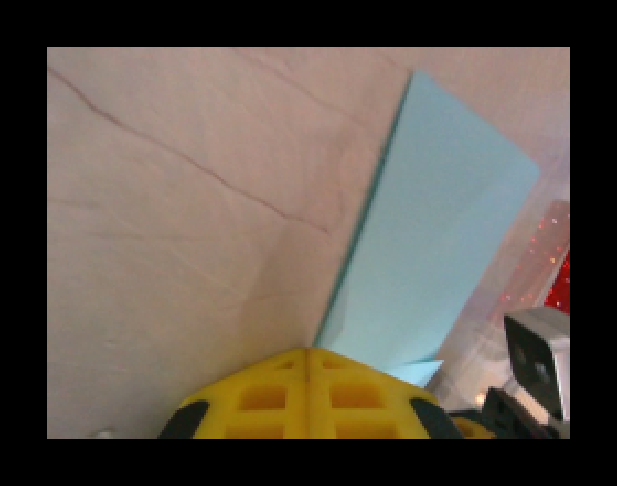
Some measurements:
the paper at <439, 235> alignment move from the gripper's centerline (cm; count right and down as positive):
+5, -2
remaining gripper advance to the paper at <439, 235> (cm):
5
